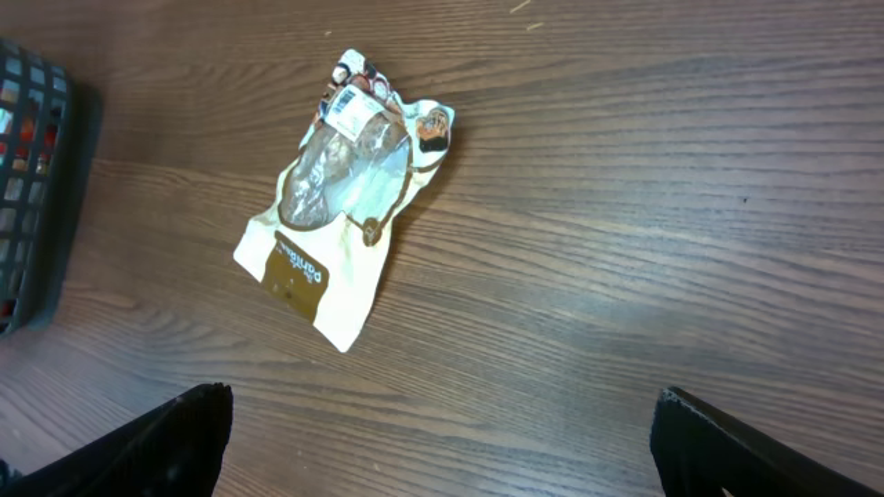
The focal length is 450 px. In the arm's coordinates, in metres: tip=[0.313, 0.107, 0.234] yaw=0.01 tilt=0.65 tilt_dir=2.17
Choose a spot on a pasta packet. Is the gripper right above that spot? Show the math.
Pasta packet: at (314, 243)
Spot straight below the gripper: (573, 328)
Error right in the image: about -0.215 m
Error up in the image: about 0.067 m
Image right, in the arm's axes = (cos(yaw), sin(yaw)) = (cos(0.01), sin(0.01)) = (1.000, 0.010)
Image up, in the arm's axes = (-sin(yaw), cos(yaw)) = (-0.010, 1.000)
Move = error right * image right + error up * image up = -0.215 * (1.000, 0.010) + 0.067 * (-0.010, 1.000) = (-0.216, 0.065) m
New position = tip + move = (0.313, 0.107) + (-0.216, 0.065) = (0.097, 0.172) m
Length of the move = sqrt((-0.216)^2 + 0.065^2) = 0.226 m
Lined up (within 0.02 m)? 0.226 >= 0.02, so no
